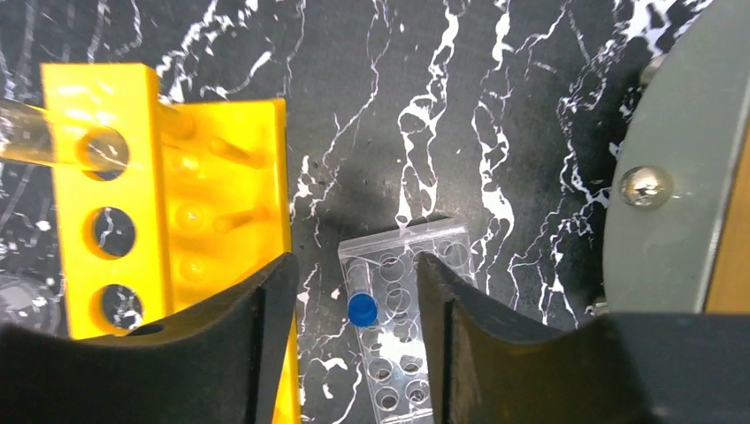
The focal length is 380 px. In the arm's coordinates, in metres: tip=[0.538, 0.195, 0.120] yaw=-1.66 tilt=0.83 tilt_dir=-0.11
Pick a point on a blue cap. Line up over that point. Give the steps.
Blue cap: at (363, 306)
Going straight down, the gripper lands at: (357, 236)
Error right in the picture ≈ 0.003 m
Error up in the picture ≈ -0.043 m
Picture right, in the arm's axes = (cos(yaw), sin(yaw)) = (cos(-1.66), sin(-1.66)) = (-0.089, -0.996)
Picture up, in the arm's axes = (-sin(yaw), cos(yaw)) = (0.996, -0.089)
Move = error right × picture right + error up × picture up = 0.003 × (-0.089, -0.996) + (-0.043) × (0.996, -0.089) = (-0.043, 0.001) m
New position = tip + move = (0.538, 0.195) + (-0.043, 0.001) = (0.495, 0.196) m
Distance to move = √((-0.043)² + 0.001²) = 0.043 m
Lined up before the move (within 0.02 m)? 0.043 ≥ 0.02, so no
